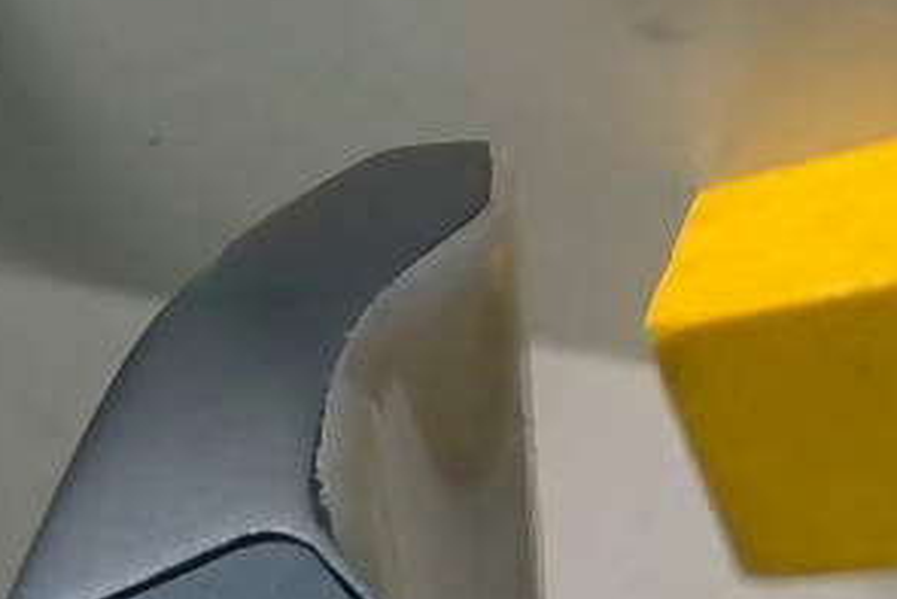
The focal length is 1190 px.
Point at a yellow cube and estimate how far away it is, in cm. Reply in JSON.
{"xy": [834, 314], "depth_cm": 13.2}
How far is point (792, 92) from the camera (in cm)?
15.9
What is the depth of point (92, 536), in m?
0.075
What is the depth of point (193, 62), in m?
0.187
